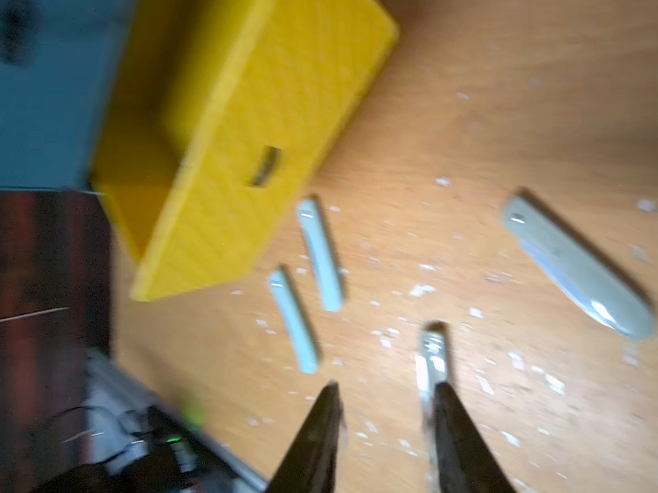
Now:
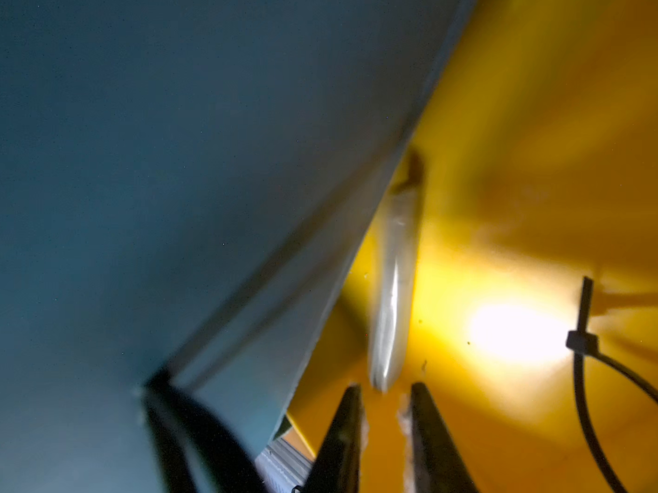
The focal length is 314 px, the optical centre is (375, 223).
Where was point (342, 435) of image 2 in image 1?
on the gripper
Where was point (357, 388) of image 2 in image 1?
on the gripper
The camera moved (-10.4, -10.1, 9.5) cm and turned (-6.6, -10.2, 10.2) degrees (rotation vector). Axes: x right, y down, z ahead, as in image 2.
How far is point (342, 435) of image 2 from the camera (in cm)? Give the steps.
In image 1: it moves with the camera, so can't triangulate
Estimated depth ~ 7.4 cm
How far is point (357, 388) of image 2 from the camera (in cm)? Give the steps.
In image 1: it moves with the camera, so can't triangulate
Estimated depth ~ 8.9 cm
